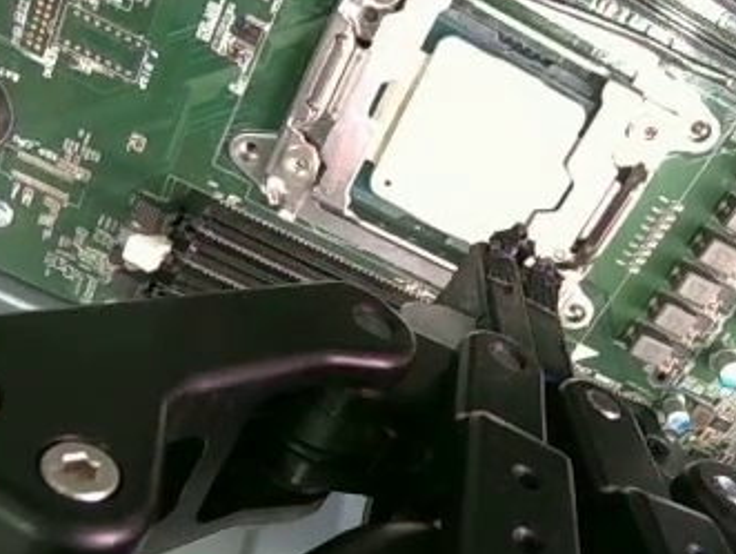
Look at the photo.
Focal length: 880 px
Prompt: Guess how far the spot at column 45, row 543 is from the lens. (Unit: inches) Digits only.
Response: 2.6

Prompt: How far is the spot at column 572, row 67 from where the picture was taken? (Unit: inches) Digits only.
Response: 7.9

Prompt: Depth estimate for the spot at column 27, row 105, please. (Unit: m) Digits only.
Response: 0.223

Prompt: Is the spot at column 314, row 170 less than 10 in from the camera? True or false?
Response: True

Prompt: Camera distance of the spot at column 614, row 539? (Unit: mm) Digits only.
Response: 99

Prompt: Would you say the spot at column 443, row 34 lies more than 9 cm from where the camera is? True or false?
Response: True

